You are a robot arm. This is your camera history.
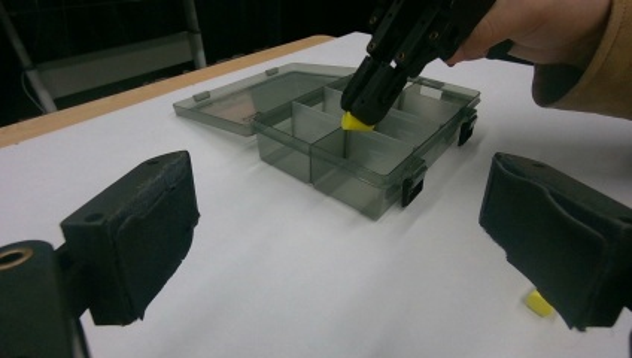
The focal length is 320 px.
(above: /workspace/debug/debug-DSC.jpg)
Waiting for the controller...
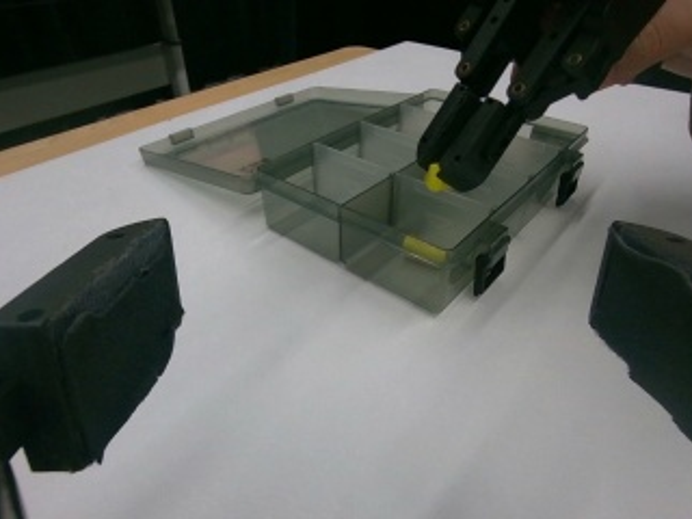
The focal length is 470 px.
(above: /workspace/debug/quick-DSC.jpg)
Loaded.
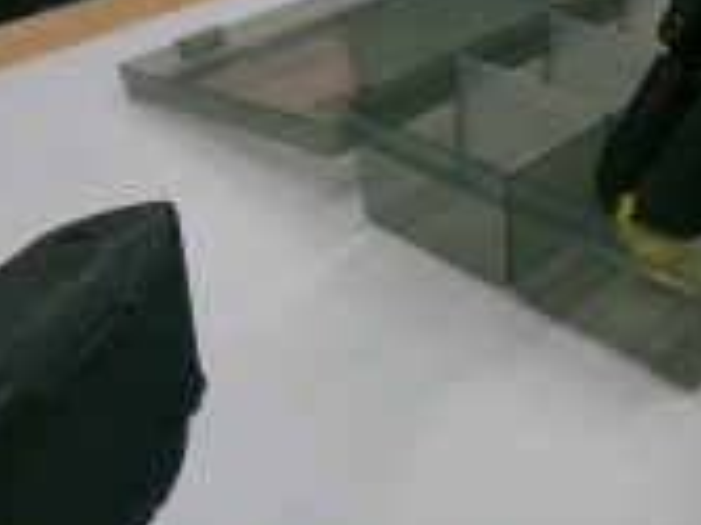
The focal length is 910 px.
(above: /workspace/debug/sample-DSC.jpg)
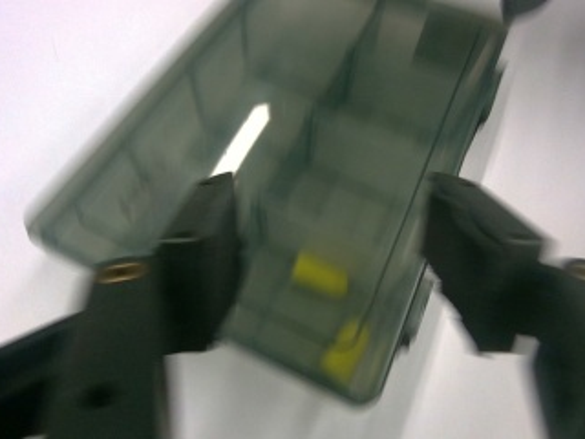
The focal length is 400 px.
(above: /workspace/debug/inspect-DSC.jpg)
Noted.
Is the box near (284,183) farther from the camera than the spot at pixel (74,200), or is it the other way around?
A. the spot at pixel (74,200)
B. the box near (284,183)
B

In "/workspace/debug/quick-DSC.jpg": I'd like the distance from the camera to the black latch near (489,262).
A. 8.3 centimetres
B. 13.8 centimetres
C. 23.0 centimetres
C

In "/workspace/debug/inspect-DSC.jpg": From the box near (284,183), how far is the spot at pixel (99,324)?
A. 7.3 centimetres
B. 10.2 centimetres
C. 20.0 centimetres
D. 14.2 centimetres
D

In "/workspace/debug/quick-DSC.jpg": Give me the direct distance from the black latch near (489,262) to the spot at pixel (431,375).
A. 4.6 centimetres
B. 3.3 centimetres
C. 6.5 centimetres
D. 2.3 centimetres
C

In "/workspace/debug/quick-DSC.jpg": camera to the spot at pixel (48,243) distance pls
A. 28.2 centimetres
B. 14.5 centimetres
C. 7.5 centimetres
A

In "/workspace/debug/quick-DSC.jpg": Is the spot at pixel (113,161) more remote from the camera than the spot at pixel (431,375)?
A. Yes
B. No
A

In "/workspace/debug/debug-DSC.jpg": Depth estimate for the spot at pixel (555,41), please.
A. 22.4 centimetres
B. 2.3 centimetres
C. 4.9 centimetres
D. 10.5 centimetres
A

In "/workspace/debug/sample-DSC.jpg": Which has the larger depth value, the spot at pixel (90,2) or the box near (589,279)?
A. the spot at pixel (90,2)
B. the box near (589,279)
A

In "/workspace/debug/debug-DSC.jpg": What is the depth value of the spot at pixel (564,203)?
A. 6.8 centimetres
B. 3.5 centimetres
A

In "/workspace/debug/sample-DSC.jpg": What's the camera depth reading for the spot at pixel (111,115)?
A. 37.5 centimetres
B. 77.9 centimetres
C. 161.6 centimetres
A

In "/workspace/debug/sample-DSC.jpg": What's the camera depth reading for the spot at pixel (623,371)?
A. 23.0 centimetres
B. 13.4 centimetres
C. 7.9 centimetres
A

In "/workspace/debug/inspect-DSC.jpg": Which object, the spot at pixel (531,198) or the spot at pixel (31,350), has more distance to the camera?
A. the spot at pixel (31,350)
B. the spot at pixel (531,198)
B

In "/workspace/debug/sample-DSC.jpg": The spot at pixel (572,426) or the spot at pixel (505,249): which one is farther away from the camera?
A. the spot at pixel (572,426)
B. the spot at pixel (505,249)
B

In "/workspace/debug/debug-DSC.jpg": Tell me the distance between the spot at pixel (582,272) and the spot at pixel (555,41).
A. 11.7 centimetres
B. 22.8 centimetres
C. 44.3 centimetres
B

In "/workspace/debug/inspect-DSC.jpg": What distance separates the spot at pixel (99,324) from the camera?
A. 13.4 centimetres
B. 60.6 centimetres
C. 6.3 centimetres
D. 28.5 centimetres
C

